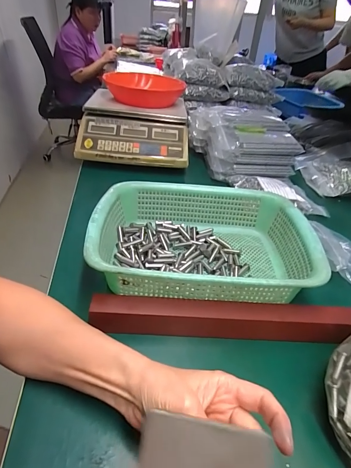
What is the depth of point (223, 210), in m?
0.38
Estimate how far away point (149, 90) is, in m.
0.74
